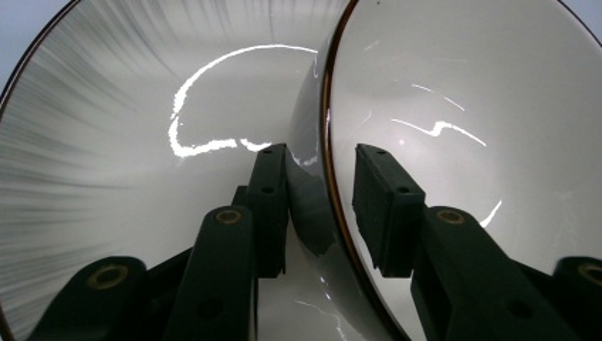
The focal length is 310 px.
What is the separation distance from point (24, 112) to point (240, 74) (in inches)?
2.77

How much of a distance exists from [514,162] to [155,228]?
13.0 centimetres

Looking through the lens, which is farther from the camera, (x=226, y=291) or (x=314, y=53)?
(x=314, y=53)

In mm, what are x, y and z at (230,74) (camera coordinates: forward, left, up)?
(124, 28, 39)

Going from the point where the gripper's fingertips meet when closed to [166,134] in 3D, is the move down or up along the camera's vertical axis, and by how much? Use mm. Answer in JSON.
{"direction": "up", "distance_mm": 21}

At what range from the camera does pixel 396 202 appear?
0.07 meters

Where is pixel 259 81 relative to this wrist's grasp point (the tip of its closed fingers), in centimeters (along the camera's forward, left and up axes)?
(1.5, 2.7, 4.4)

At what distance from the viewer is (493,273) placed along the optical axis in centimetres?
5.1

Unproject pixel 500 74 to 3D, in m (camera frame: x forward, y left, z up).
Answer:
(0.108, -0.070, 0.034)

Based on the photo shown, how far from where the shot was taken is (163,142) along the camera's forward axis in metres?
0.11

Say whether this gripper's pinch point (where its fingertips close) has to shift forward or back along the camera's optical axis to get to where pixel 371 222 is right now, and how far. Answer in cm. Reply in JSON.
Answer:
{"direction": "back", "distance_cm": 3.2}

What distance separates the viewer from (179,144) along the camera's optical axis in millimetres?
111

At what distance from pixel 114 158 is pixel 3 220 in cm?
3.3

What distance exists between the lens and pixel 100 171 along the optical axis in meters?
0.10

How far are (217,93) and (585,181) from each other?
0.13 m

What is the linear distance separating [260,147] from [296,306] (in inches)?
2.41

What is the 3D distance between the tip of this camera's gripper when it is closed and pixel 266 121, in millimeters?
38

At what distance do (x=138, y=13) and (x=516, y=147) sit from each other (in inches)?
5.55

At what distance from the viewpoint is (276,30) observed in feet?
0.43

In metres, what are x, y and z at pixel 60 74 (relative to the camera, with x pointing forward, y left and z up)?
(0.087, 0.069, 0.027)

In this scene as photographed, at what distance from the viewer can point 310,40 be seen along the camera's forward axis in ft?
0.45

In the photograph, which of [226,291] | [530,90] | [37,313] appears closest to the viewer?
[226,291]

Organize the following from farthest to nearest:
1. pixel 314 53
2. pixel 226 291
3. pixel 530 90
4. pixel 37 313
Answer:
1. pixel 314 53
2. pixel 530 90
3. pixel 37 313
4. pixel 226 291

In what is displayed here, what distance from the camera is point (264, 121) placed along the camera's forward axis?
12.5cm

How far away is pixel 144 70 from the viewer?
0.353ft

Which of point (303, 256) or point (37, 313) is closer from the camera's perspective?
point (37, 313)

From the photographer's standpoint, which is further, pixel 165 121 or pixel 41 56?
pixel 165 121
